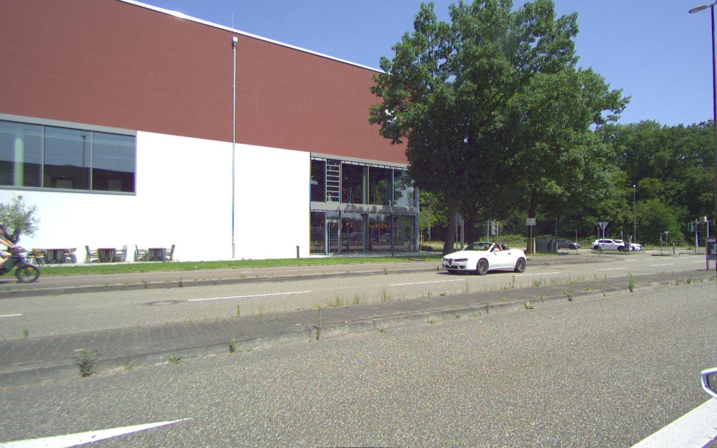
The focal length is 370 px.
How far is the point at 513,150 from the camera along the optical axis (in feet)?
74.6

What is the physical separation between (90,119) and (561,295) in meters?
23.7

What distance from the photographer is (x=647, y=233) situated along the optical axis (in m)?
64.6

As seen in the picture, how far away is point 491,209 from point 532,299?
3085 centimetres

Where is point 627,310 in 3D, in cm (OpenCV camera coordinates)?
(490, 148, 677)

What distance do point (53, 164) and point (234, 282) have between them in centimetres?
2857

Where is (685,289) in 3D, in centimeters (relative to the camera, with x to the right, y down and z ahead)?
(823, 153, 932)

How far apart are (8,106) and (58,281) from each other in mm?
13508

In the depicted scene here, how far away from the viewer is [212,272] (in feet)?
43.5

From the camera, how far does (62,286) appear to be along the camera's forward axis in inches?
406

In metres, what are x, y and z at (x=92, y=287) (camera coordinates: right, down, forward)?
(-7.78, 1.69, 10.64)

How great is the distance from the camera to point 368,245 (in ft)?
116

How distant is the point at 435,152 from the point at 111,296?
1756 centimetres

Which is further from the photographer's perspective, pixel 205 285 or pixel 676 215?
pixel 676 215

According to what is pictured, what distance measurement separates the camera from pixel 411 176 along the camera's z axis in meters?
24.9

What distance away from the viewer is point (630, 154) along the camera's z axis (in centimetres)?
7926

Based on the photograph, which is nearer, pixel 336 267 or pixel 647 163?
pixel 336 267

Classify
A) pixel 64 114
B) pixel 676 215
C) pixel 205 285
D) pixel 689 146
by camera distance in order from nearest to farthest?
pixel 205 285, pixel 64 114, pixel 676 215, pixel 689 146

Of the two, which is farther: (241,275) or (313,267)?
(313,267)

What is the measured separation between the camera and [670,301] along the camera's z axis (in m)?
7.67

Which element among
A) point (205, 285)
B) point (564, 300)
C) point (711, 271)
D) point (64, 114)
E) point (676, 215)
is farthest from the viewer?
point (676, 215)

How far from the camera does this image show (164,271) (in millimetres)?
13292

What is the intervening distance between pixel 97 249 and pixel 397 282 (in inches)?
697
